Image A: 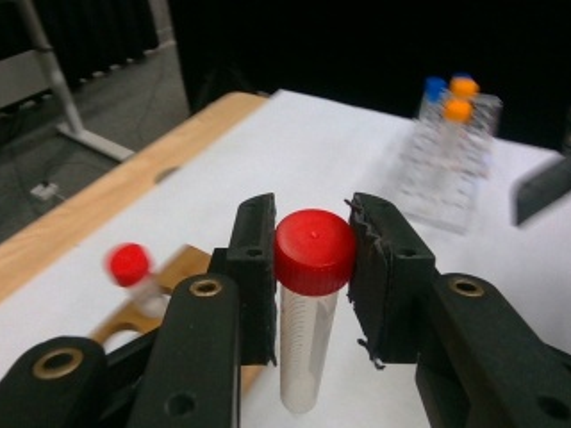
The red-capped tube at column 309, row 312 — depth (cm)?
9.8
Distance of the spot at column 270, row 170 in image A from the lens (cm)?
46.9
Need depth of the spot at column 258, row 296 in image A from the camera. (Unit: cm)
7.6
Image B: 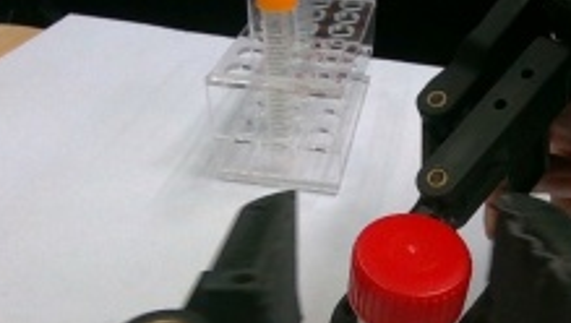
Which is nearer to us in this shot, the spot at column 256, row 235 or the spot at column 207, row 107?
spot at column 256, row 235
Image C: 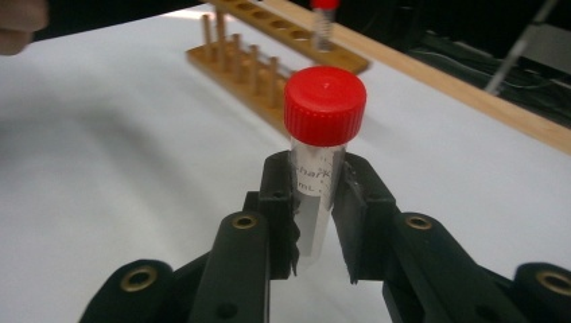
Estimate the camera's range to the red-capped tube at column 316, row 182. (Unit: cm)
7.8
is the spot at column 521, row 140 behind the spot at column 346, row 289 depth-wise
yes
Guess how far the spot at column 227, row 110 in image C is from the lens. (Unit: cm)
34.1
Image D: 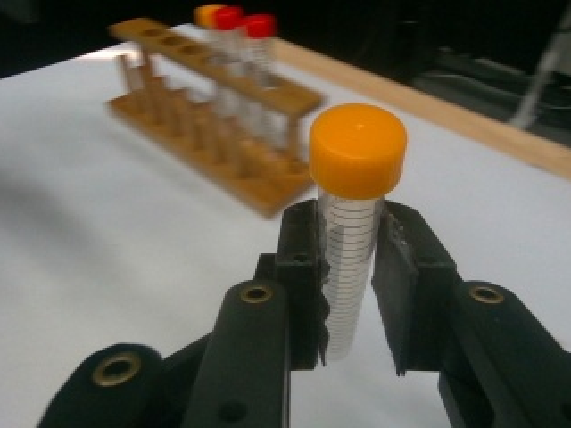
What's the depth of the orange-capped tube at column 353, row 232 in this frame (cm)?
8.1
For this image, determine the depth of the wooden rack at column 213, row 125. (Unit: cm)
31.6
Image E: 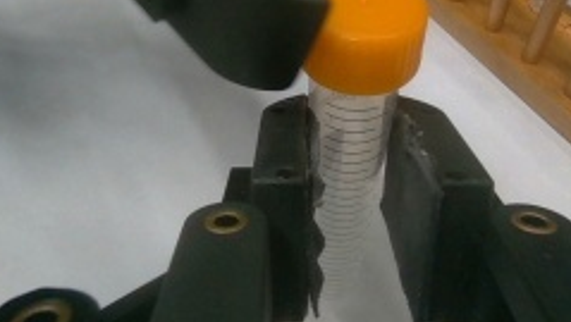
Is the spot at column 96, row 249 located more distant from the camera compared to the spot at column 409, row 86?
no
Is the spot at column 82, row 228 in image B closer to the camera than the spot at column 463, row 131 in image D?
yes
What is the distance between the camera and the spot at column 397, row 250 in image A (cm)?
7.3
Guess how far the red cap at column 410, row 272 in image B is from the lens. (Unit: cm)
9.3
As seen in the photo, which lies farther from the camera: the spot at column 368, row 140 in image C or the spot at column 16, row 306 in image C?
spot at column 368, row 140 in image C
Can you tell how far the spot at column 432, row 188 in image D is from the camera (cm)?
34.4
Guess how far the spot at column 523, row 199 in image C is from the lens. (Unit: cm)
28.0
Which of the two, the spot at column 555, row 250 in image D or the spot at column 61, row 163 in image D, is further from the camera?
spot at column 61, row 163 in image D
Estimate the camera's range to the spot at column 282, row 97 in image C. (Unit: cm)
33.5
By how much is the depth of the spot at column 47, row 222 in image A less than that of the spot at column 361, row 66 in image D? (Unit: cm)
115.8
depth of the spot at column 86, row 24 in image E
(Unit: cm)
31.9
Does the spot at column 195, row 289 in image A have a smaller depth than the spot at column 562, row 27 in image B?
yes
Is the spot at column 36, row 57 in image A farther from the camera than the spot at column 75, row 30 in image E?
yes
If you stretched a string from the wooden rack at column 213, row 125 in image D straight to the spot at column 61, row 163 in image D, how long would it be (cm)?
15.9
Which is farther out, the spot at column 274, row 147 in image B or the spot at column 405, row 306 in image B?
spot at column 274, row 147 in image B
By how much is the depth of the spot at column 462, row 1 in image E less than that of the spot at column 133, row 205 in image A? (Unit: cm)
12.3
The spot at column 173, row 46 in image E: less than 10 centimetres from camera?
no
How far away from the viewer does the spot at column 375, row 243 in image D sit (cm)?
9.1
